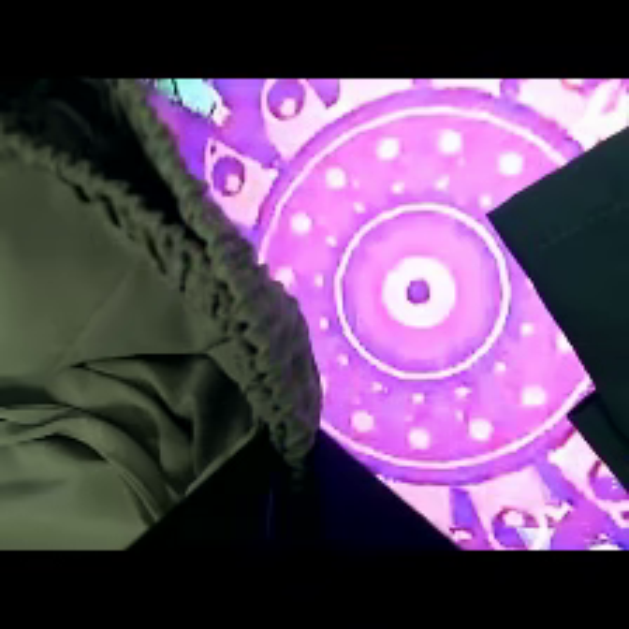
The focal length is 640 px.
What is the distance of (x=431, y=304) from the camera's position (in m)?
0.24

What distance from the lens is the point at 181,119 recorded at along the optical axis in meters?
0.27

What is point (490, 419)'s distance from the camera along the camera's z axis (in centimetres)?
23.8

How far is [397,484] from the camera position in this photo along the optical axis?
0.25 meters

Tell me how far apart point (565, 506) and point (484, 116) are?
0.14 m

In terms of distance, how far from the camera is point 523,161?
22.3 cm

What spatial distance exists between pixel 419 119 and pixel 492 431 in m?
0.12

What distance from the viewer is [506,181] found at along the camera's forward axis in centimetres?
22.6

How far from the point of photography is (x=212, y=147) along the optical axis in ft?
0.88

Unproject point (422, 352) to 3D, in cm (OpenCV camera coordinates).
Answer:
(5.6, 0.1, 24.4)

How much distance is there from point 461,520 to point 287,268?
0.393ft

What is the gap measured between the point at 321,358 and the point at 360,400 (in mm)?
23

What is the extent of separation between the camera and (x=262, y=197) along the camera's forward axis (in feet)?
0.86

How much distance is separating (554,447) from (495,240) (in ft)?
0.25

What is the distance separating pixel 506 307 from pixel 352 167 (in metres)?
0.08

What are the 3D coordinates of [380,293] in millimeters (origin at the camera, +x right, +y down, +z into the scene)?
(41, -21, 248)

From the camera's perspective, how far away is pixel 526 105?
0.725 feet

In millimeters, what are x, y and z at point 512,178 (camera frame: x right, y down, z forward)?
(83, -60, 225)
